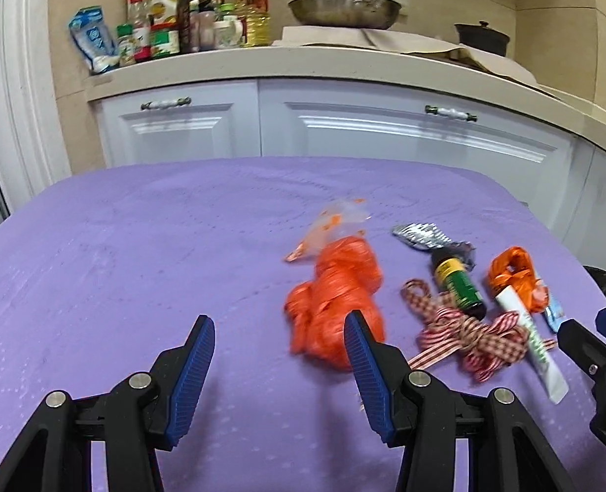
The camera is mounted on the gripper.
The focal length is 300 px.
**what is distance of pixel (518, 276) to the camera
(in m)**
0.185 meters

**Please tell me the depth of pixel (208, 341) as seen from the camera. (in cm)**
10.9 centimeters

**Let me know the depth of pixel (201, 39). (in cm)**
54.7 centimeters

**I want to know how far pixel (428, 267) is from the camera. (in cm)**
23.8 centimeters

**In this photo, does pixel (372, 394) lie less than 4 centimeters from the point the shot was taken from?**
nope

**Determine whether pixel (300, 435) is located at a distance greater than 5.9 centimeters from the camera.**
yep

